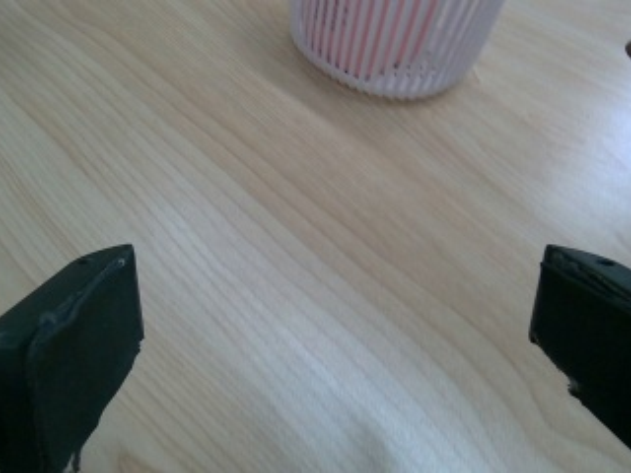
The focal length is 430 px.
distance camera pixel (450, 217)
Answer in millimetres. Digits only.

219

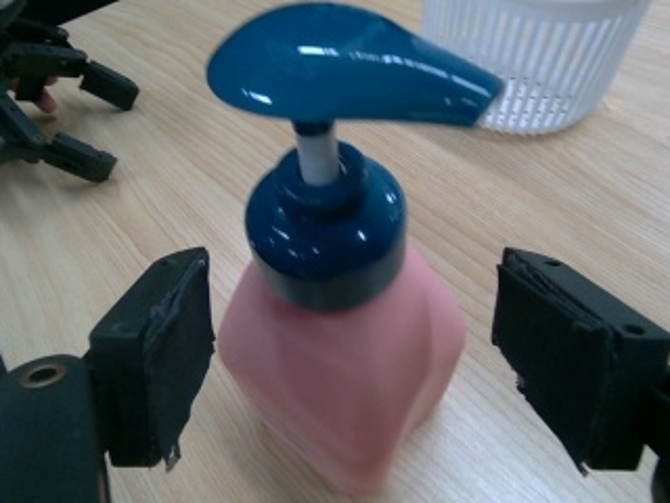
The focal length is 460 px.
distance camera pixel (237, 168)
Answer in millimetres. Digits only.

306

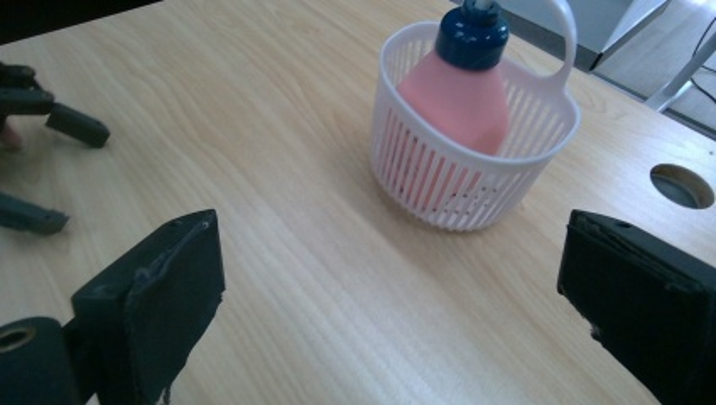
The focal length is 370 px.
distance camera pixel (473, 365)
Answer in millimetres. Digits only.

219

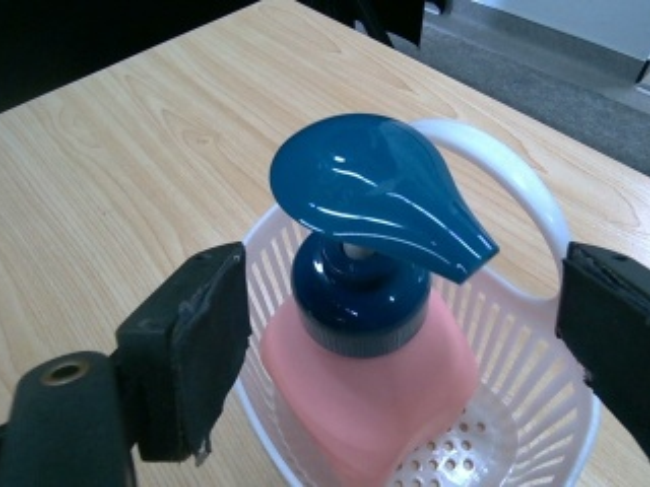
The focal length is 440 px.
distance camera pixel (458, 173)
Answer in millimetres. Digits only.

317

